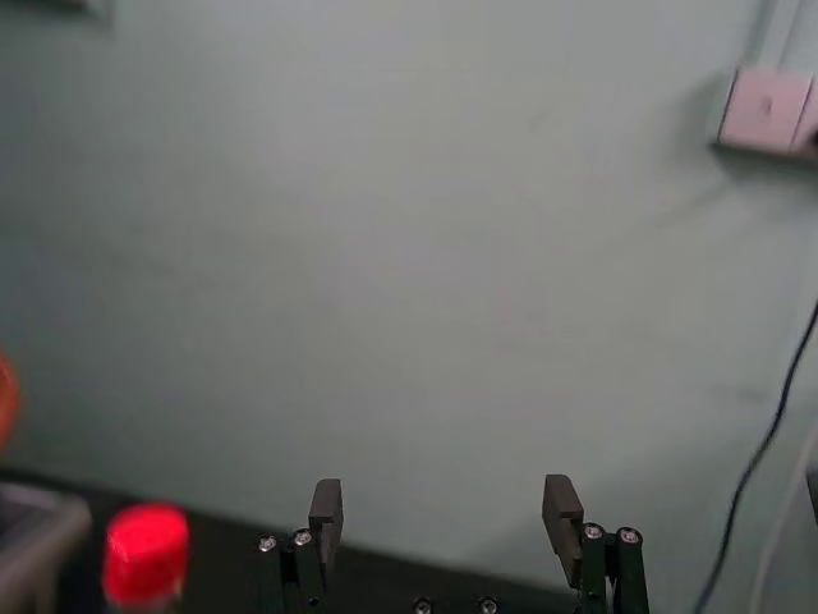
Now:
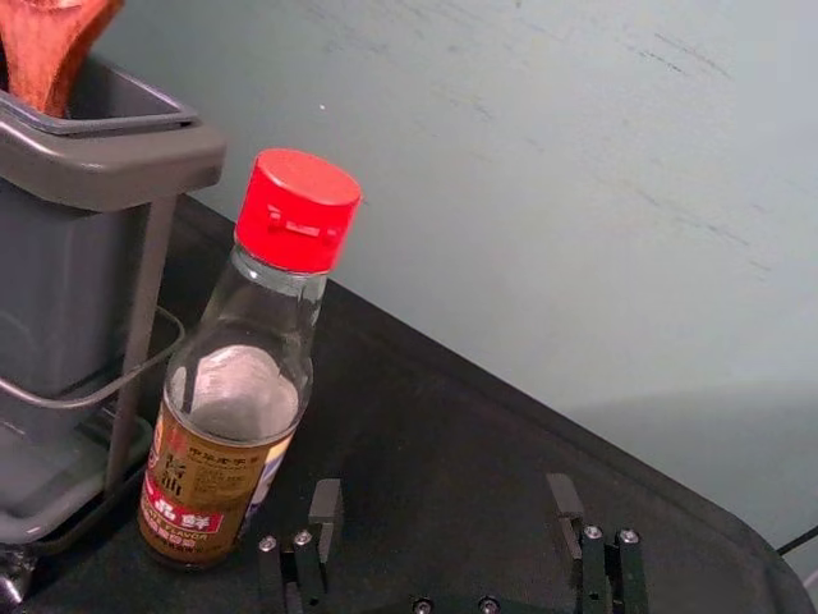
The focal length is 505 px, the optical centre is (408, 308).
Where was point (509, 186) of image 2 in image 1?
[370, 364]
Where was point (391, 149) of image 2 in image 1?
[262, 361]
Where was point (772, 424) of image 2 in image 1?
[654, 491]
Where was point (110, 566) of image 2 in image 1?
out of view
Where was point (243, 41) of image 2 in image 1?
[107, 308]
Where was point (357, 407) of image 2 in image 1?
out of view
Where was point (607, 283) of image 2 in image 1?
[478, 418]
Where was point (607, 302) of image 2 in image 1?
[484, 434]
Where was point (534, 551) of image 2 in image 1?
out of view
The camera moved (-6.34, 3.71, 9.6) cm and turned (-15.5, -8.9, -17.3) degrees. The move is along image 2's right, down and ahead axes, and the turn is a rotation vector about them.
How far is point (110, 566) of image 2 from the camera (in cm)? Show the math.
In image 1: out of view, so can't triangulate
Depth by eye ≈ 24.8 cm
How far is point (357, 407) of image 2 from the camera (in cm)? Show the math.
In image 1: out of view, so can't triangulate
Depth by eye ≈ 36.9 cm
